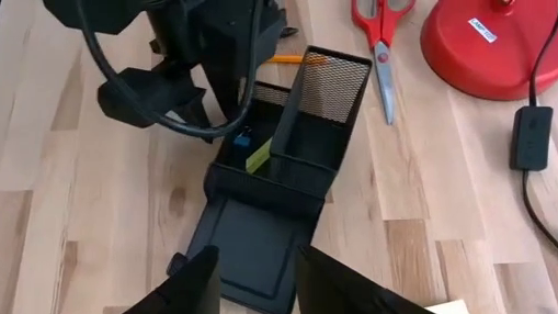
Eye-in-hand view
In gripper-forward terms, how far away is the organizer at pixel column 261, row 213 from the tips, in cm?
around 22.4 cm

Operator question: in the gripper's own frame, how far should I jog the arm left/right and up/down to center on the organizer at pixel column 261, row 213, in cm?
right 2.1 cm, down 8.0 cm

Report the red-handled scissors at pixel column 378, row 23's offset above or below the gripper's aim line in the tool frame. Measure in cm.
up 10.1 cm

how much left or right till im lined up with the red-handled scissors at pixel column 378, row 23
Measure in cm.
right 16.0 cm

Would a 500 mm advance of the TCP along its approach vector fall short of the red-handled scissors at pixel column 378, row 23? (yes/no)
no

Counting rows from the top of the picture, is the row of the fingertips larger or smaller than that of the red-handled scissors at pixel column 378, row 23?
larger

